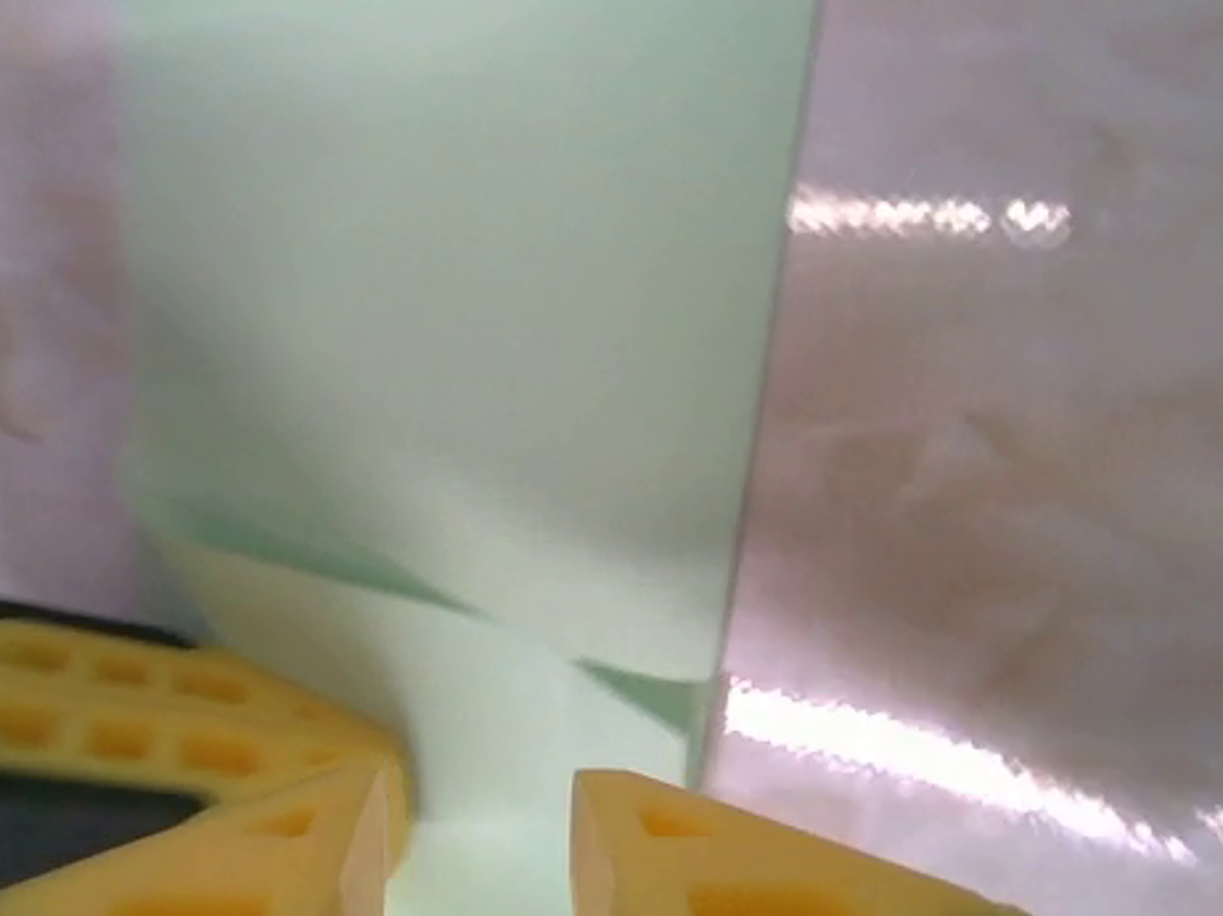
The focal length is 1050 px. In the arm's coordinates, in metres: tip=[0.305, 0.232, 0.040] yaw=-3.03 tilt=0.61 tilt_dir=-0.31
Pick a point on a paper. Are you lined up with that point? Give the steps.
Paper: pixel (448, 176)
Where the gripper would land if it went straight down: (626, 683)
Error right in the picture ≈ -0.022 m
Error up in the picture ≈ 0.057 m
Picture right, in the arm's axes = (cos(yaw), sin(yaw)) = (cos(-3.03), sin(-3.03)) = (-0.994, -0.111)
Picture up, in the arm's axes = (-sin(yaw), cos(yaw)) = (0.111, -0.994)
Move = error right · picture right + error up · picture up = -0.022 · (-0.994, -0.111) + 0.057 · (0.111, -0.994) = (0.028, -0.054) m
Goal = tip + move = (0.305, 0.232) + (0.028, -0.054) = (0.333, 0.178) m
Distance to move = √(0.028² + (-0.054)²) = 0.061 m
Lined up (within 0.02 m)? 0.061 ≥ 0.02, so no
